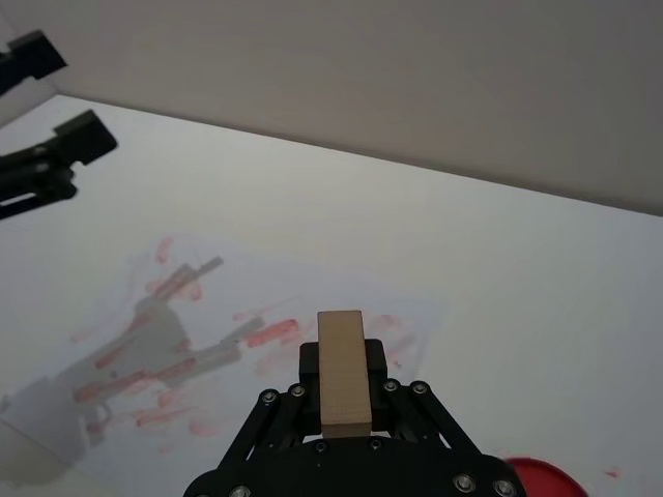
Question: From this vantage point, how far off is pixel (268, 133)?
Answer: Looks like 53.8 centimeters.

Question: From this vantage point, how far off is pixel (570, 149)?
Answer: Looks like 35.9 centimeters.

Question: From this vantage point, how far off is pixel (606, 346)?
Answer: Looks like 28.0 centimeters.

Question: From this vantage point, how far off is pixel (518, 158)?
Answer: Looks like 38.9 centimeters.

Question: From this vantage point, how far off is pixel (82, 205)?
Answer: Looks like 47.1 centimeters.

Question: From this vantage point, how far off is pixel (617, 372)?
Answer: Looks like 26.8 centimeters.

